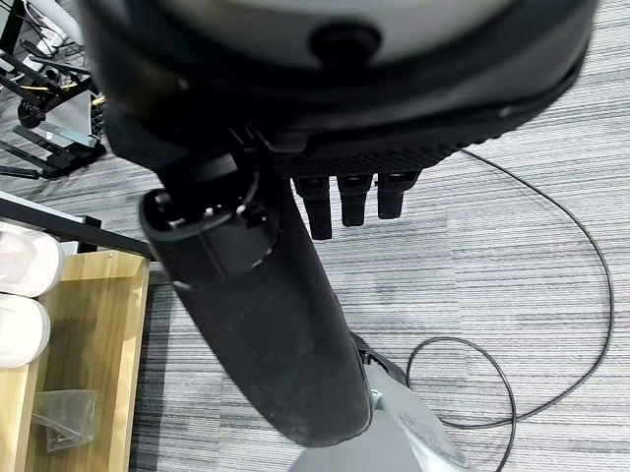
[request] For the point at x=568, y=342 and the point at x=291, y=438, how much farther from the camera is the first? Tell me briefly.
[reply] By about 38 centimeters.
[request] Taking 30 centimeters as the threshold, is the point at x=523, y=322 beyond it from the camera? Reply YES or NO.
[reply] YES
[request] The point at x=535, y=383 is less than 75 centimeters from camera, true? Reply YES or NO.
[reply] YES
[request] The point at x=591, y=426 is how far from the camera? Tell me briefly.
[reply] Approximately 43 centimeters.
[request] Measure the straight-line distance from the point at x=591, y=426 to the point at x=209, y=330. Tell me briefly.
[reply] 62 centimeters
